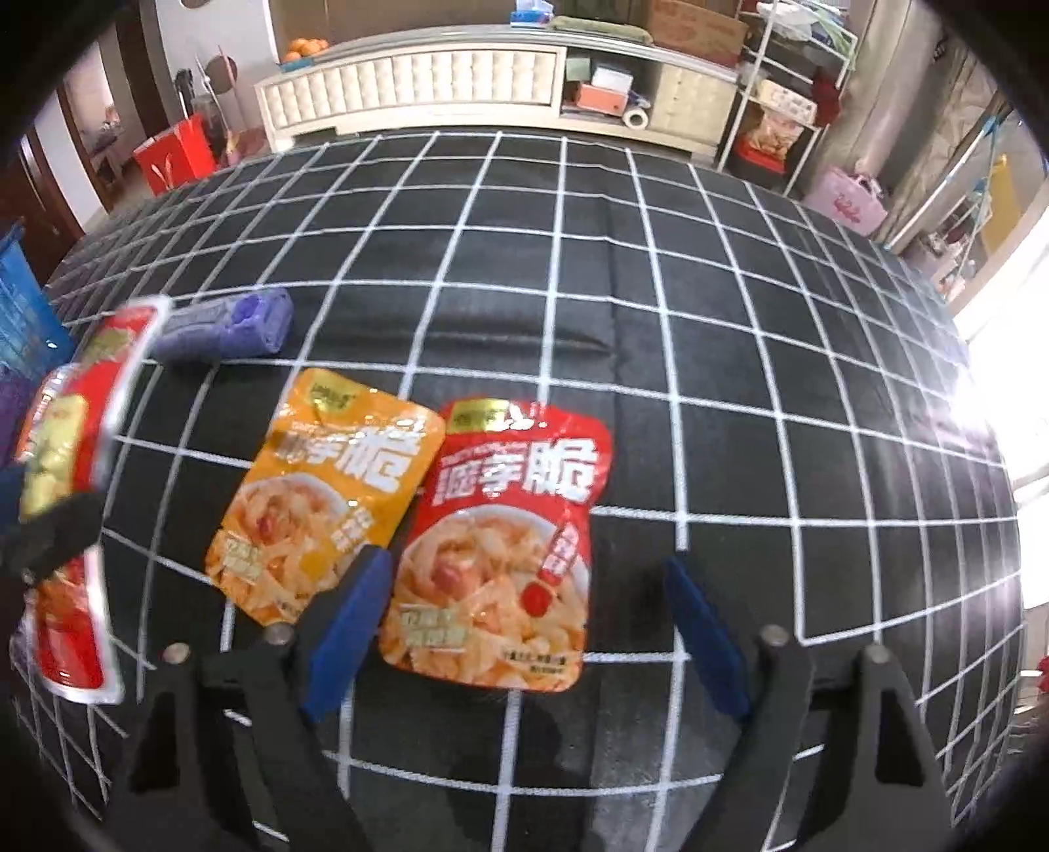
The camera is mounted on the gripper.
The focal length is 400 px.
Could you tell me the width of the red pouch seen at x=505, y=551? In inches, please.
2.3 inches
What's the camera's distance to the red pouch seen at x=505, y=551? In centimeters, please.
11.3 centimeters
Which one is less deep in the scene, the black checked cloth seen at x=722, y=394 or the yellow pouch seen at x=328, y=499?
the yellow pouch
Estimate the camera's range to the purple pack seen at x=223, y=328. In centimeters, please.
13.4 centimeters
